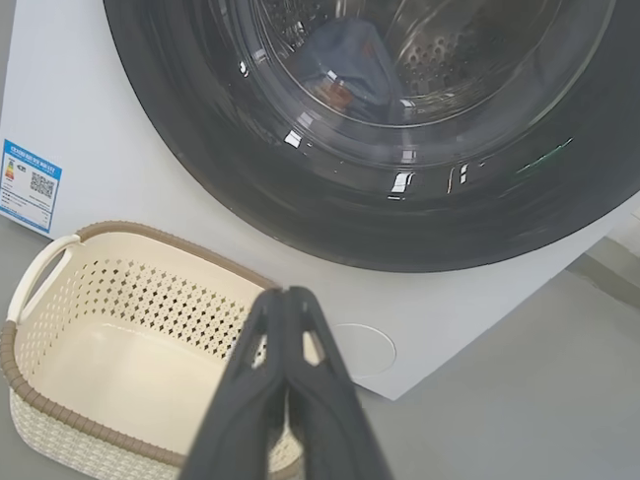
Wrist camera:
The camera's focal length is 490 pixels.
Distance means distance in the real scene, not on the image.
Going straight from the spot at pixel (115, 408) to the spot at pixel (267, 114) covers 33.9 centimetres.
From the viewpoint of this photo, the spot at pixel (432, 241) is 44.6 centimetres away.
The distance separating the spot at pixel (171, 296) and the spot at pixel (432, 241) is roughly 30.3 centimetres.
